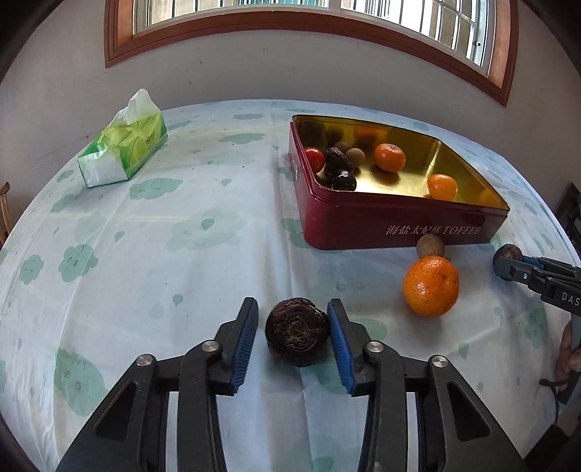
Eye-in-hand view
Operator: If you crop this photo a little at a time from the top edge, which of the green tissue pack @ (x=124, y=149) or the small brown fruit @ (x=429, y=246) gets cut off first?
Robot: The green tissue pack
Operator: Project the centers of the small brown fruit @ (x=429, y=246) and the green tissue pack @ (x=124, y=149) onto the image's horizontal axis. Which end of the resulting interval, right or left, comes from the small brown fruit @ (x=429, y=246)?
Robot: Right
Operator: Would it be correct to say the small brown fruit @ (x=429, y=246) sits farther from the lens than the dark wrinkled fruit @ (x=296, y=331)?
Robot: Yes
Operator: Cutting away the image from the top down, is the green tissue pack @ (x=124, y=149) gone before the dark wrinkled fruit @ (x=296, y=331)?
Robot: Yes
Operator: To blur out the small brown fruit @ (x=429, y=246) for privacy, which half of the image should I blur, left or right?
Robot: Right
